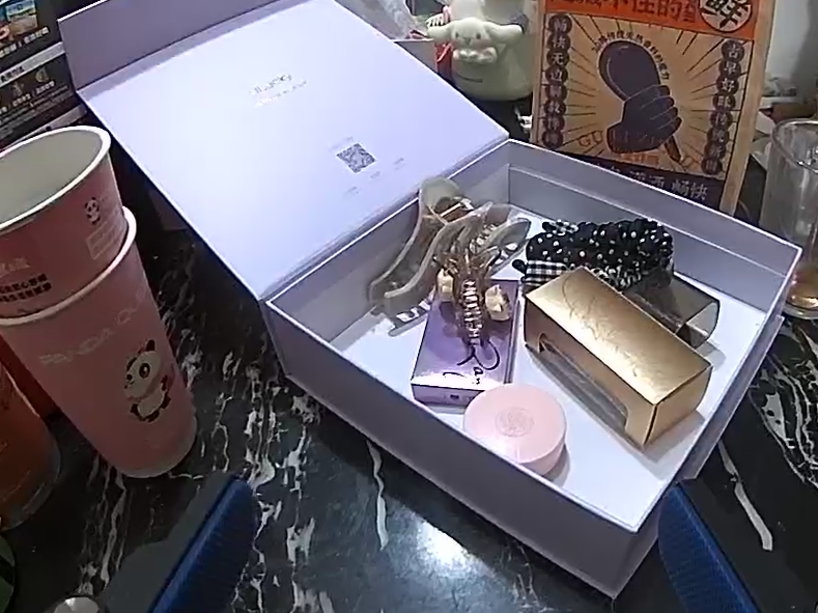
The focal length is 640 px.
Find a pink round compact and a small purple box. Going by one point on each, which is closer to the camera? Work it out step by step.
Pink round compact: pixel (515, 424), depth ~ 30.1 cm
Small purple box: pixel (457, 361), depth ~ 34.2 cm
Comparison: 30.1 < 34.2
Answer: pink round compact
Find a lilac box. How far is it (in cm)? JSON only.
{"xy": [453, 439], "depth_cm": 26.9}
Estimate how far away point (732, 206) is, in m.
0.419
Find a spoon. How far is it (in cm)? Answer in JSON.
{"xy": [811, 278], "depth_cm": 34.9}
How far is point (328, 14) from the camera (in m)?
0.465
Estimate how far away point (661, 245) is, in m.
0.353
